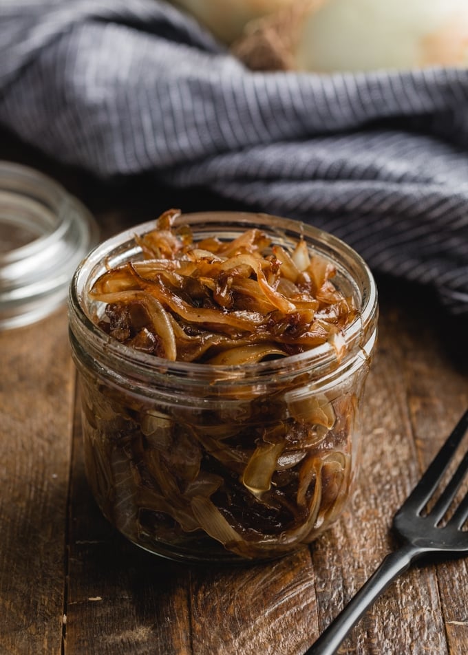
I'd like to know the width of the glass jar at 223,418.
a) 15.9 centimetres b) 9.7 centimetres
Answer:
b)
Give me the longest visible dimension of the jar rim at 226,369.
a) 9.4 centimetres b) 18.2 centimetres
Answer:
a)
